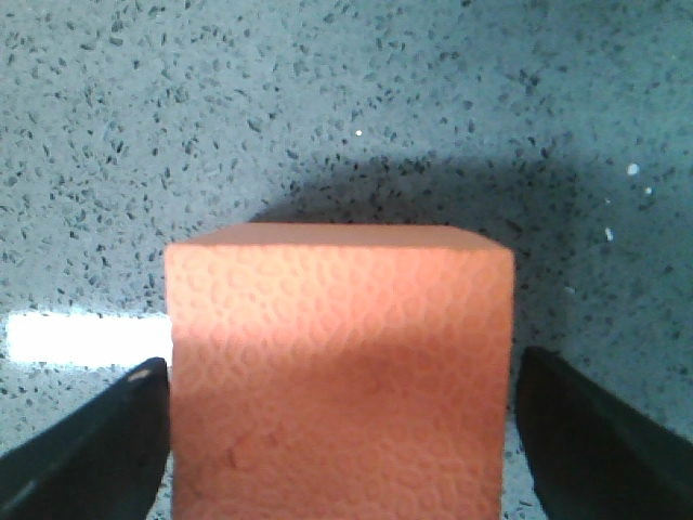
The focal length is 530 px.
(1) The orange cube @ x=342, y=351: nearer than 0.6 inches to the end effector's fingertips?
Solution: No
